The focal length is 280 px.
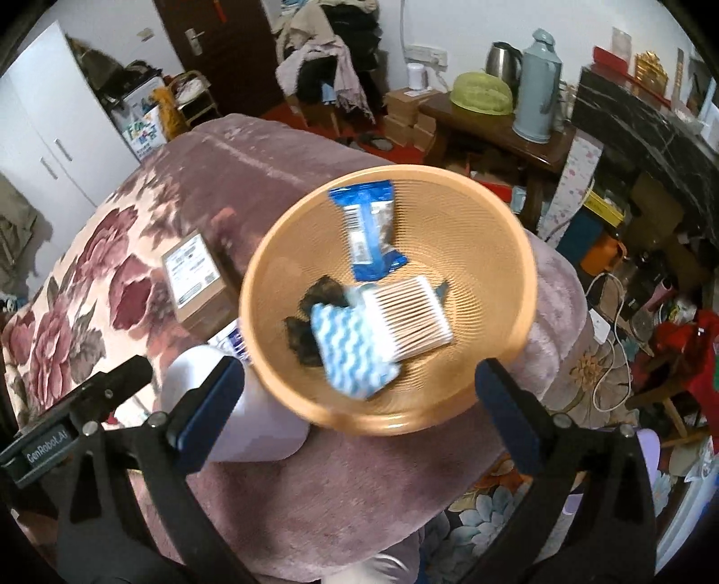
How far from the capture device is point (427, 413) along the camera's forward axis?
16.4 cm

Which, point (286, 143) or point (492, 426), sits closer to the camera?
point (492, 426)

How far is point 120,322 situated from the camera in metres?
0.41

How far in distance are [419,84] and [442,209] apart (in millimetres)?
1334

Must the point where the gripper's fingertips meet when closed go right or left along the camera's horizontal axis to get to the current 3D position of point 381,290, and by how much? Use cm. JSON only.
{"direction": "right", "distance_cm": 2.3}

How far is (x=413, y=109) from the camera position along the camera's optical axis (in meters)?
1.16

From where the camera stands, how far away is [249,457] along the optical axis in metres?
0.19

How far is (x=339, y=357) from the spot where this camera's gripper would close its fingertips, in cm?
12.0

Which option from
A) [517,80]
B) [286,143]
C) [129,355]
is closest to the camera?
[129,355]

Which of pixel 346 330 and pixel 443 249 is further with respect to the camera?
pixel 443 249

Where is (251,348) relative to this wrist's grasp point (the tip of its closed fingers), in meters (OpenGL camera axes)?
(-0.092, -0.018, -0.098)

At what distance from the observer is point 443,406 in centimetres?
16.3

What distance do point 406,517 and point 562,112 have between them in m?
1.11

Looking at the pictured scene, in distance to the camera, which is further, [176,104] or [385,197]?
[176,104]

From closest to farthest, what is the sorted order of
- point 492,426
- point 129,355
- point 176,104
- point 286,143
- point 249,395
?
point 249,395, point 492,426, point 129,355, point 286,143, point 176,104

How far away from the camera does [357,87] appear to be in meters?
1.14

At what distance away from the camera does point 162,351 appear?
0.37 meters

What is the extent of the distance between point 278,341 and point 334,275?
0.12m

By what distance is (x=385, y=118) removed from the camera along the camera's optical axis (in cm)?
132.5

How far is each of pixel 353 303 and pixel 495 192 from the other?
94.6 cm

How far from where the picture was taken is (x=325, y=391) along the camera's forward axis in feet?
0.76

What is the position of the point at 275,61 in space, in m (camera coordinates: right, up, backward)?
(-0.700, 1.963, -1.737)

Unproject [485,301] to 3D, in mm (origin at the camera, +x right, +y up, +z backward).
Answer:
(133, -16, -260)

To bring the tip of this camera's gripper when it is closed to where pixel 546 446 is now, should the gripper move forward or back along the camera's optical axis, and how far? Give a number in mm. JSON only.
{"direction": "back", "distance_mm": 75}

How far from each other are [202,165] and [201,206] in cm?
18.8

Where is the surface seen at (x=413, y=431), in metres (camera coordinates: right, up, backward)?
(0.038, -0.097, -0.164)

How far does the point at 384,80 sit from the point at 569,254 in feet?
4.71
